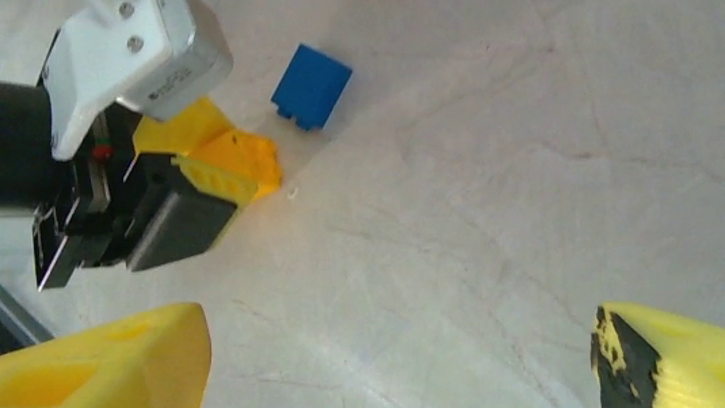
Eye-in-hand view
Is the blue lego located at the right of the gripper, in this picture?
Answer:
nope
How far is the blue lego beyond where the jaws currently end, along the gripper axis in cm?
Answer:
about 20.9cm
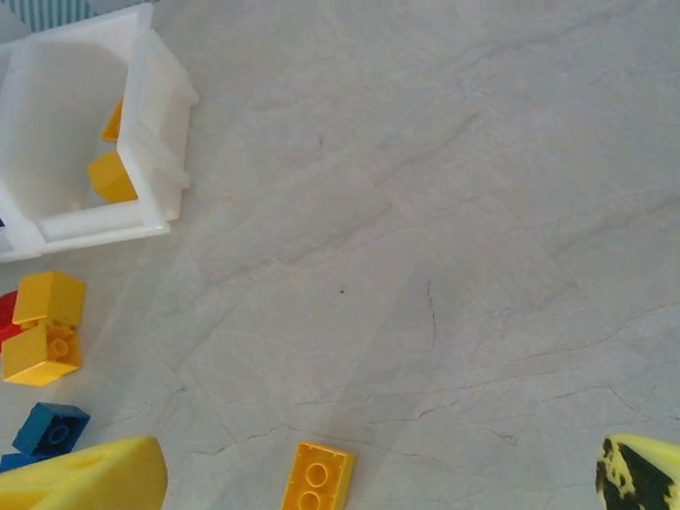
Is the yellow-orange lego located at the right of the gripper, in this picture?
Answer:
nope
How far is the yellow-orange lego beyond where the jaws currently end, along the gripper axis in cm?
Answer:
about 12.1cm
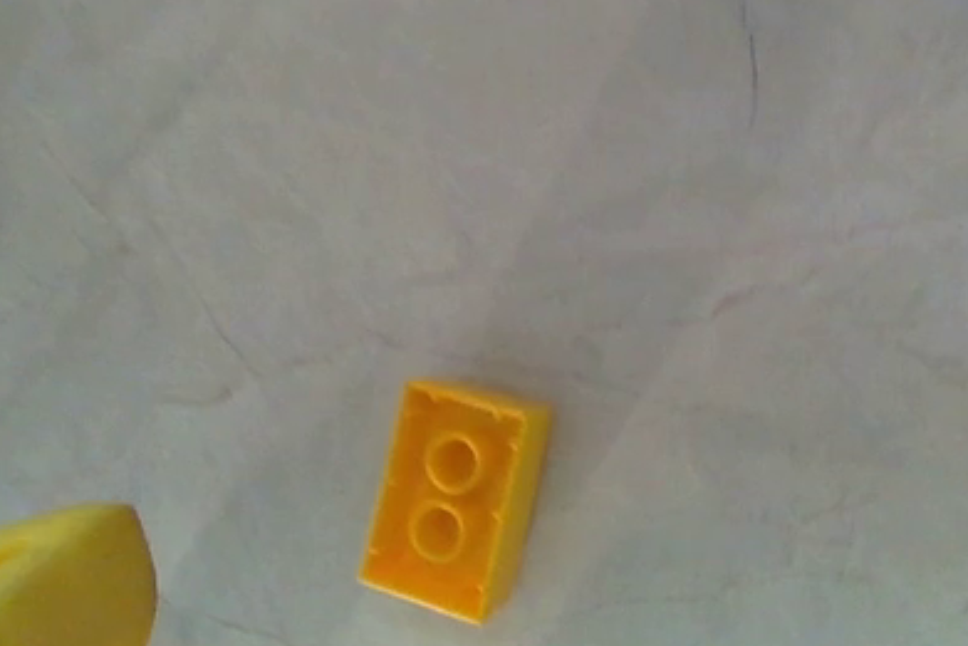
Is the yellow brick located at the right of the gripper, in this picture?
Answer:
nope
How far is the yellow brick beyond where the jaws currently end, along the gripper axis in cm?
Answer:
about 10.1cm
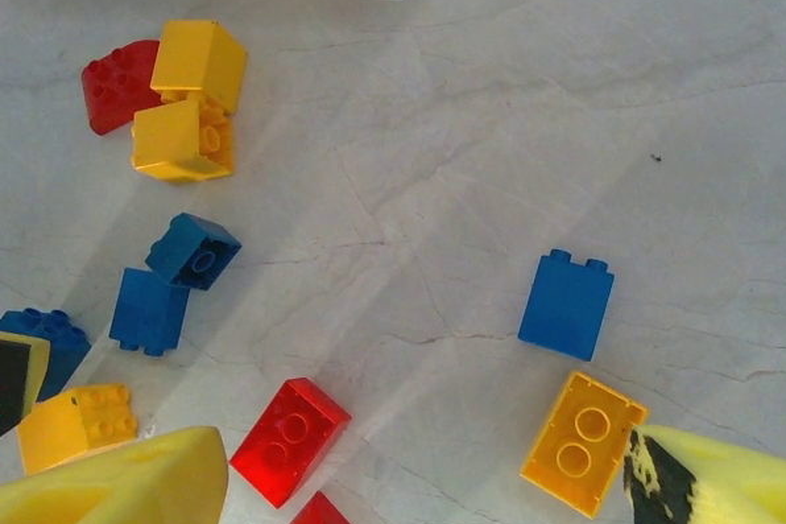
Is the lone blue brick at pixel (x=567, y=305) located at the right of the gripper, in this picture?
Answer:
yep
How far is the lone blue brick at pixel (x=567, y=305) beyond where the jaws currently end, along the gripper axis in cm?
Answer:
about 12.1cm
